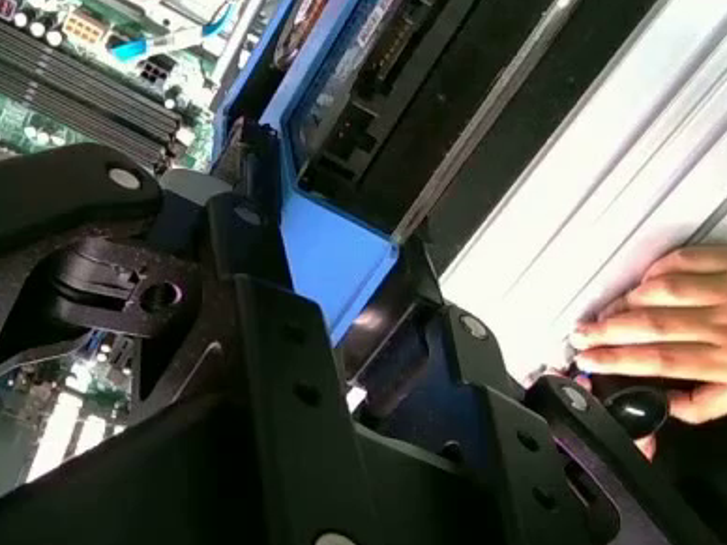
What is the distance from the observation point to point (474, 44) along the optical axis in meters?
0.139

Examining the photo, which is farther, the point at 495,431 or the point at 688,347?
the point at 688,347

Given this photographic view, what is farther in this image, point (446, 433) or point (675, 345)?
point (675, 345)

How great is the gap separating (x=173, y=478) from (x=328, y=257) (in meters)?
0.073

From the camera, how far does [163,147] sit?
39.1 cm

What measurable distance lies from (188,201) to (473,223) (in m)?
0.159

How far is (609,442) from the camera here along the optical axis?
0.115 metres

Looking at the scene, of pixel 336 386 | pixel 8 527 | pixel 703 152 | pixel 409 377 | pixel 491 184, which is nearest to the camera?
pixel 8 527

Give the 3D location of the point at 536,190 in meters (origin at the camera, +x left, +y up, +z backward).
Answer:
(-0.102, 0.049, -0.454)

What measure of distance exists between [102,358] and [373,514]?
42.4cm

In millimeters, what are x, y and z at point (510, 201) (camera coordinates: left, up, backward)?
(-87, 43, -456)

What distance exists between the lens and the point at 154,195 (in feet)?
0.344

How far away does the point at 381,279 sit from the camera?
0.142 m

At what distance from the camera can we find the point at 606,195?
45.9 cm

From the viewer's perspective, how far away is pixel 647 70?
42.1 centimetres

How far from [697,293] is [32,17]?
0.401 m

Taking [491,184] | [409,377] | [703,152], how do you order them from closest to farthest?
[409,377] < [491,184] < [703,152]

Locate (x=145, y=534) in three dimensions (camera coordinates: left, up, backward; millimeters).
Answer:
(20, -24, -65)

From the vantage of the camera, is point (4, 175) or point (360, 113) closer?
point (4, 175)

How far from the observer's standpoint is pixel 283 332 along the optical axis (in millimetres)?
90

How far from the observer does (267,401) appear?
7.8 centimetres

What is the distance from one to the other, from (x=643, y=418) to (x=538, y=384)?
390mm

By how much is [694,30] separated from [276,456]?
1.356 ft
